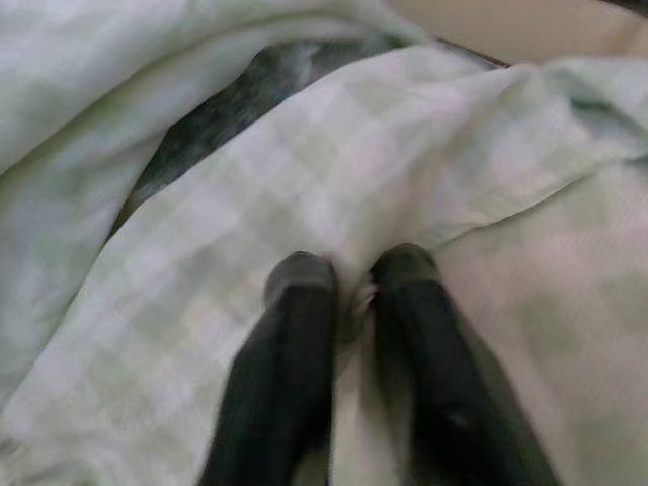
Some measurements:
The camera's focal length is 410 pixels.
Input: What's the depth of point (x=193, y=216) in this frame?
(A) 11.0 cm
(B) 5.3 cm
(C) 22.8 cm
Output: (A) 11.0 cm
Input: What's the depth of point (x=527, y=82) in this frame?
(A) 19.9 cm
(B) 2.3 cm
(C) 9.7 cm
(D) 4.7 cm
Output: (C) 9.7 cm
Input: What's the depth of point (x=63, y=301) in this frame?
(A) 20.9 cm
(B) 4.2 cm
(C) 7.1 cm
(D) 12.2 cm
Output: (D) 12.2 cm
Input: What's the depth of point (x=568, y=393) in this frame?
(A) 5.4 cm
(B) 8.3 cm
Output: (B) 8.3 cm
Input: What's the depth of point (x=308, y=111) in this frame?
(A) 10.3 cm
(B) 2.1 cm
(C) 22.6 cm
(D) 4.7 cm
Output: (A) 10.3 cm
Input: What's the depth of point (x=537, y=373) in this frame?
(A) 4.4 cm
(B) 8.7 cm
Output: (B) 8.7 cm
